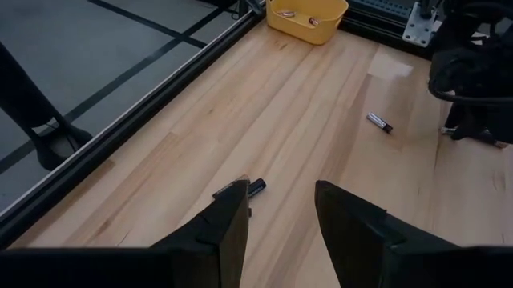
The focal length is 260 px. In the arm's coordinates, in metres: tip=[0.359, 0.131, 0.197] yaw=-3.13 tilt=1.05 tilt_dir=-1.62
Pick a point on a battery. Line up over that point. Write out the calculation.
Battery: at (255, 186)
Going straight down, the gripper lands: below the image
Offset right in the image ~ 0.002 m
Offset up in the image ~ 0.108 m
Image right, in the arm's axes = (cos(yaw), sin(yaw)) = (cos(-3.13), sin(-3.13)) = (-1.000, -0.012)
Image up, in the arm's axes = (-sin(yaw), cos(yaw)) = (0.012, -1.000)
Move = offset right * image right + offset up * image up = 0.002 * (-1.000, -0.012) + 0.108 * (0.012, -1.000) = (-0.001, -0.108) m
Target = tip + move = (0.359, 0.131) + (-0.001, -0.108) = (0.358, 0.023) m
Distance to move = sqrt((-0.001)**2 + (-0.108)**2) = 0.108 m
Lined up before the move (within 0.02 m)? 0.108 >= 0.02, so no
